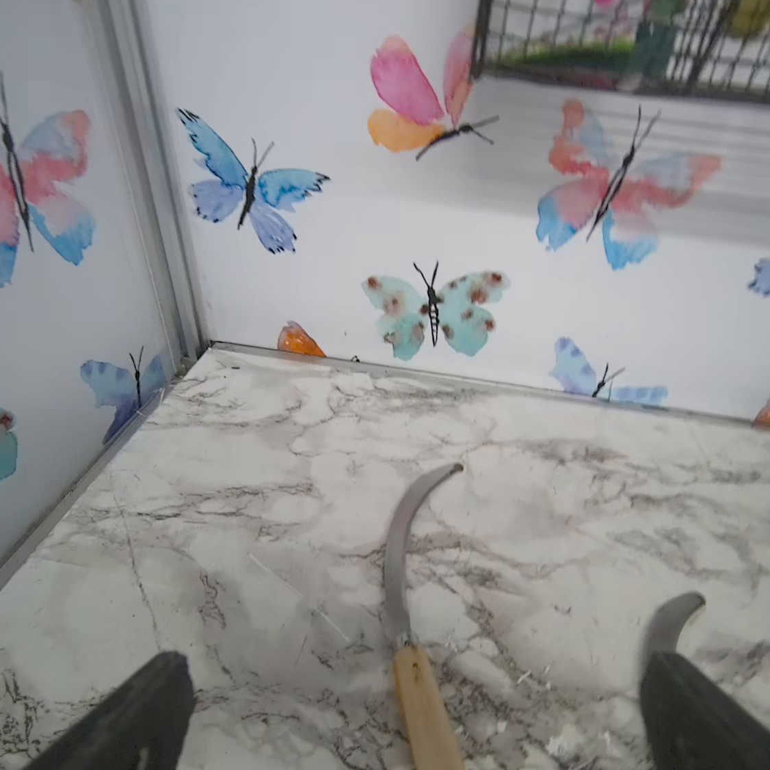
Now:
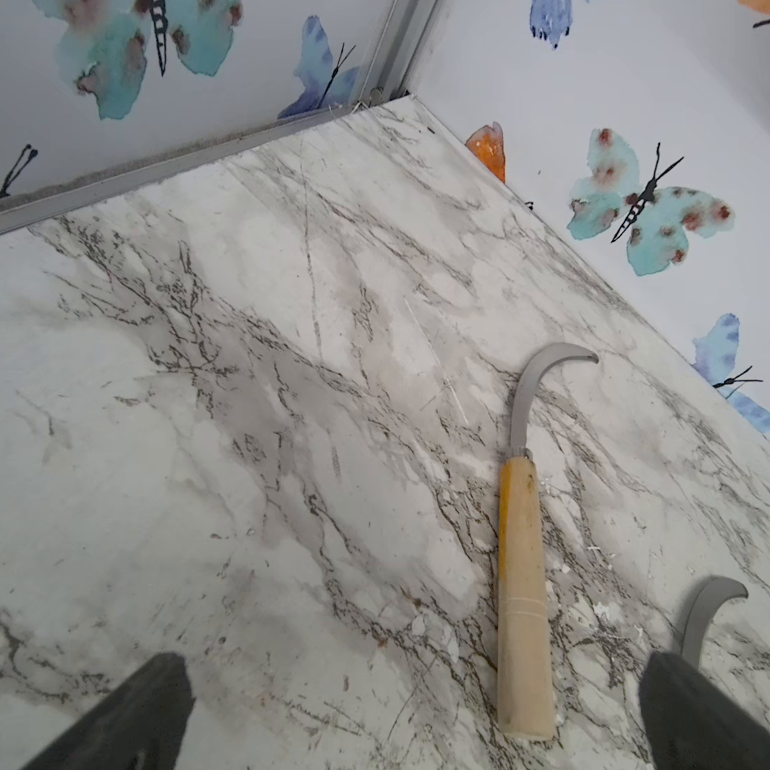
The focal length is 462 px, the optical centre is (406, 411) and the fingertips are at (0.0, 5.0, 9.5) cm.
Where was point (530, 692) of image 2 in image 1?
out of view
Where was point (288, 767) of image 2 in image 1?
out of view
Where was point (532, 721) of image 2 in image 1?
out of view
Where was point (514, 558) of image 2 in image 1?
out of view
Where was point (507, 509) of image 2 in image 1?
[407, 717]
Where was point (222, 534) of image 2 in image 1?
out of view
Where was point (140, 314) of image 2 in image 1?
out of view
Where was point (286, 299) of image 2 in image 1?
[127, 649]
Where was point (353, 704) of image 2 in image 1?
out of view
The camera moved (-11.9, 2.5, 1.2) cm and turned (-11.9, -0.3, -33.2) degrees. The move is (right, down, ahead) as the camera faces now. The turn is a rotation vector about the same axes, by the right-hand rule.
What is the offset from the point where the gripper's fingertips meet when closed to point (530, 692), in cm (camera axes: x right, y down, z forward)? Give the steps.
Same point in image 1: out of view, so can't triangulate
Depth by eye ≈ 19.4 cm
Right of the camera ≈ 5.2 cm
Down from the camera ≈ 11.1 cm
From the fingertips = (right, down, depth) - fingertips = (5.2, 11.1, 19.4) - (0.0, 5.0, 9.5) = (5.2, 6.1, 9.9) cm
Would closing now pinch that exact spot? no
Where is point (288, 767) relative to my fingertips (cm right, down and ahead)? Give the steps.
Same point in image 1: out of view, so can't triangulate
Depth by eye ≈ 16.4 cm
Right of the camera ≈ -4.2 cm
Down from the camera ≈ 11.9 cm
From the fingertips = (right, down, depth) - fingertips = (-4.2, 11.9, 16.4) - (0.0, 5.0, 9.5) = (-4.2, 6.9, 6.9) cm
Would closing now pinch that exact spot? no
